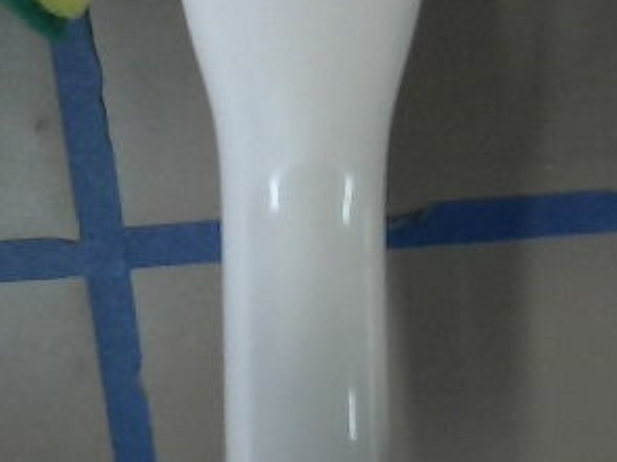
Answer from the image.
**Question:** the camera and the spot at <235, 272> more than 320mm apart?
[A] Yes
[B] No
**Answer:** B

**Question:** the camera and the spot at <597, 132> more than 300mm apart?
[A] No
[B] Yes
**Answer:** A

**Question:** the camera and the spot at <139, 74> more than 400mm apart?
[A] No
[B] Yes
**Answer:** A

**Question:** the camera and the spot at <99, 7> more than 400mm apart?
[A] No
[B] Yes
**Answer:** A

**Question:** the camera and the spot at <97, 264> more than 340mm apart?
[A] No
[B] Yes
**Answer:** A

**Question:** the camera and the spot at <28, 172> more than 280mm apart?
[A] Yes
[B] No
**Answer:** B

